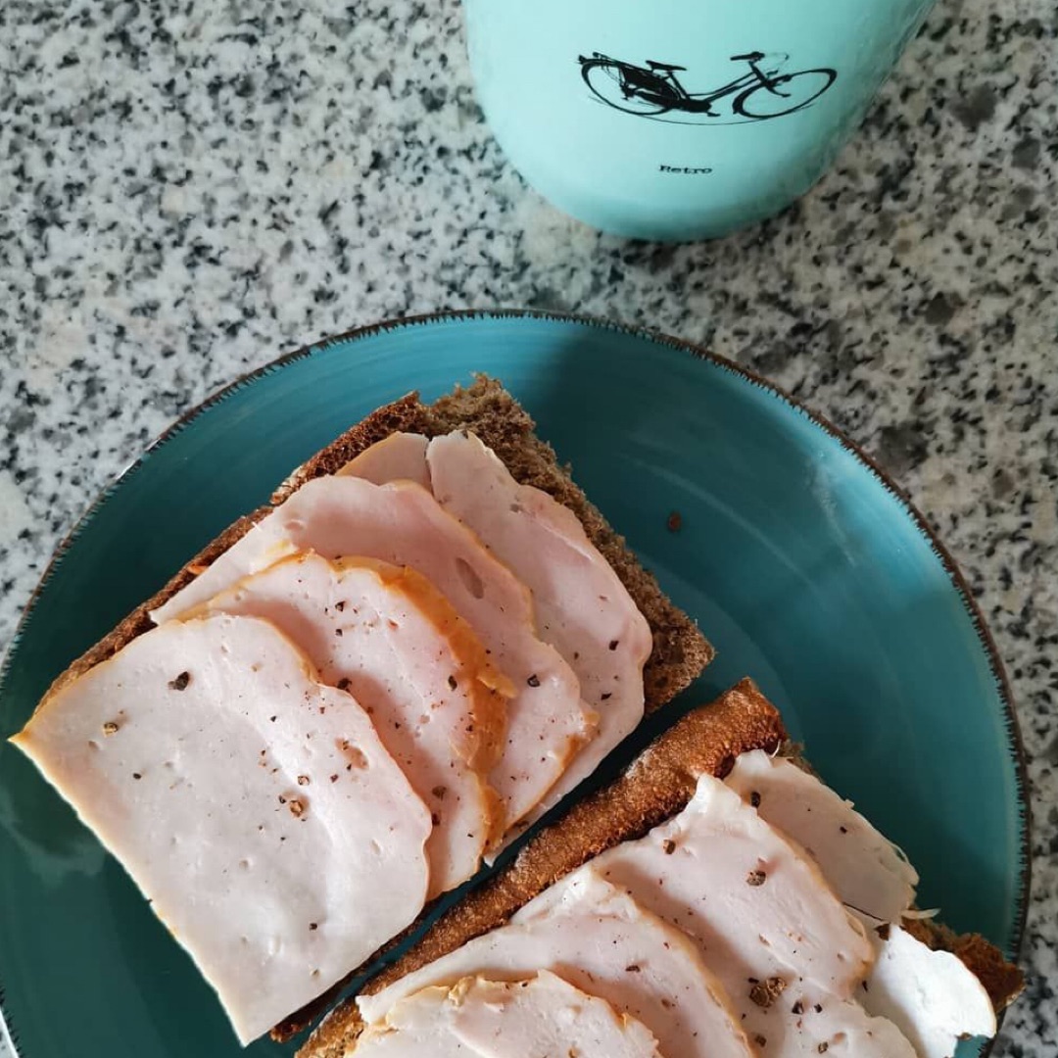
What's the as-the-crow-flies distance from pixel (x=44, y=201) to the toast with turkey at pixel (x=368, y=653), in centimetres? Looks like 15.0 cm.
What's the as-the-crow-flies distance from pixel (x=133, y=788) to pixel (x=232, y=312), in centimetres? Looks like 12.2 cm.
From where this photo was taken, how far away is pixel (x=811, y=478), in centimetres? 39.1 cm from the camera.
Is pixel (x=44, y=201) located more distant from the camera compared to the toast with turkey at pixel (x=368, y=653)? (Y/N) Y
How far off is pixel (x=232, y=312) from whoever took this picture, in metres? Estimated at 0.412 m.
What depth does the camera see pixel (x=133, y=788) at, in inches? 13.8 in from the camera.
